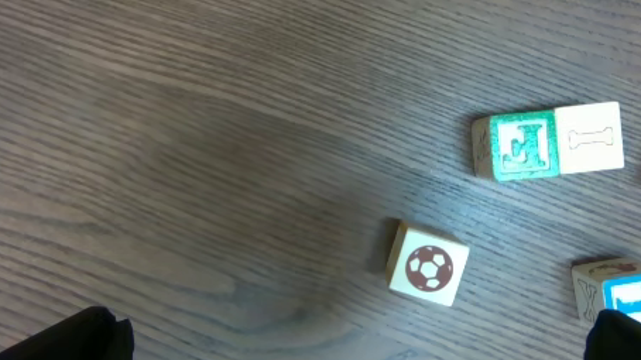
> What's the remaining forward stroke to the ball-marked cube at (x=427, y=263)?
The remaining forward travel before the fingers are even with the ball-marked cube at (x=427, y=263) is 4.0 inches.
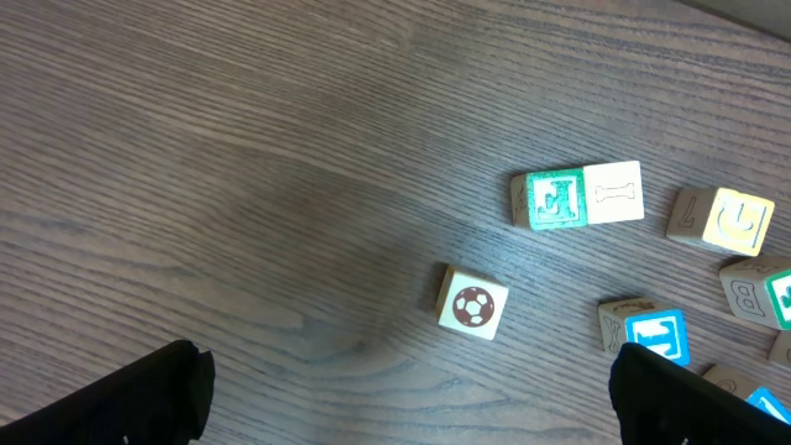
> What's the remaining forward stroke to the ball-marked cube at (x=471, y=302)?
The remaining forward travel before the fingers are even with the ball-marked cube at (x=471, y=302) is 4.0 inches.
